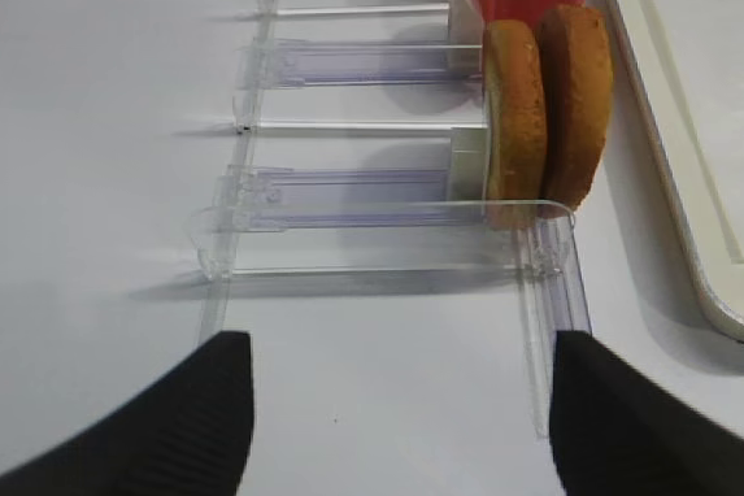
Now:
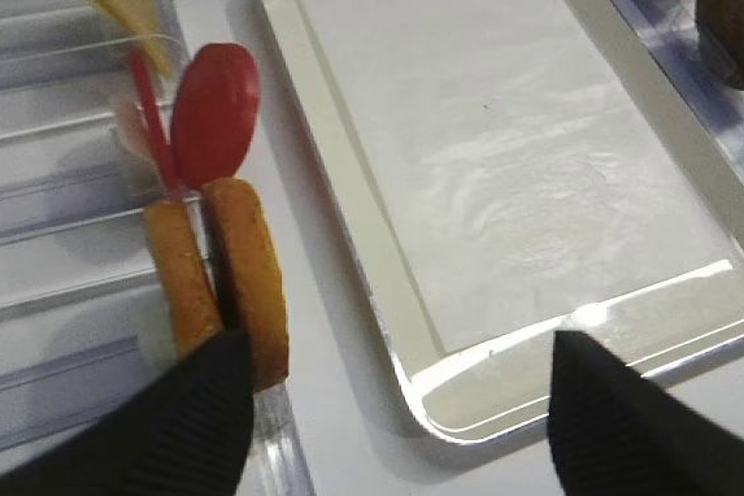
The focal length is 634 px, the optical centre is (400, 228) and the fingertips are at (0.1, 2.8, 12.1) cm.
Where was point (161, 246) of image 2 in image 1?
[505, 38]
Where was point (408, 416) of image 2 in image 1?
[701, 292]
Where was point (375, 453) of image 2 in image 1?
[649, 330]
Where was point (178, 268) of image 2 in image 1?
[519, 55]
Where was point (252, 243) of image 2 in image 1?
[592, 42]
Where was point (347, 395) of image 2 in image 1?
[625, 268]
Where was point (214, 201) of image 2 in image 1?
[559, 13]
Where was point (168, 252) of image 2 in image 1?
[513, 39]
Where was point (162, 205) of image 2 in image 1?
[508, 17]
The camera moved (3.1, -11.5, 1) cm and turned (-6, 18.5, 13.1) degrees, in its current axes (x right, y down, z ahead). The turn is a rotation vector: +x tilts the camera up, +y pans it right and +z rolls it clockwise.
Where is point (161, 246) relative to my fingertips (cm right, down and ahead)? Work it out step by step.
In image 1: (505, 38)
Lens distortion: small
Without the rotation = (505, 38) rotated by (6, -18.5, -13.1) degrees = (244, -35)
Parallax in y = -35 - 246 = -281 px
Pixels from centre = -35 - 228 = -263 px
Depth = (focal length * move down - pixels from centre * move ahead) / parallax = (634 * (-11.5) - (-263) * 1) / (-281) = (-7291 - (-263)) / (-281) = -7028 / (-281) = 25.0 cm
Right of the camera = (x - centre x) * depth / focal length = (161 - 400) * 25.0 / 634 = -9.4 cm
Down from the camera = (y - centre y) * depth / focal length = (246 - 228) * 25.0 / 634 = 0.7 cm
Offset = (right, down, depth) - fingertips = (-9.4, 0.7, 25.0) - (0.1, 2.8, 12.1) = (-9.5, -2.1, 12.9) cm
Is that point where the fingertips would close? no
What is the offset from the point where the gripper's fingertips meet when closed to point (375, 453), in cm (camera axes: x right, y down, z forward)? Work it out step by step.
In image 1: (649, 330)
Lens distortion: small
Without the rotation = (649, 330) rotated by (6, -18.5, -13.1) degrees = (441, 226)
Parallax in y = 226 - 453 = -227 px
Pixels from centre = 226 - 228 = -2 px
Depth = (focal length * move down - pixels from centre * move ahead) / parallax = (634 * (-11.5) - (-2) * 1) / (-227) = (-7291 - (-2)) / (-227) = -7289 / (-227) = 32.1 cm
Right of the camera = (x - centre x) * depth / focal length = (375 - 400) * 32.1 / 634 = -1.3 cm
Down from the camera = (y - centre y) * depth / focal length = (453 - 228) * 32.1 / 634 = 11.4 cm
Offset = (right, down, depth) - fingertips = (-1.3, 11.4, 32.1) - (0.1, 2.8, 12.1) = (-1.4, 8.6, 20.0) cm
Is that point where the fingertips would close? no
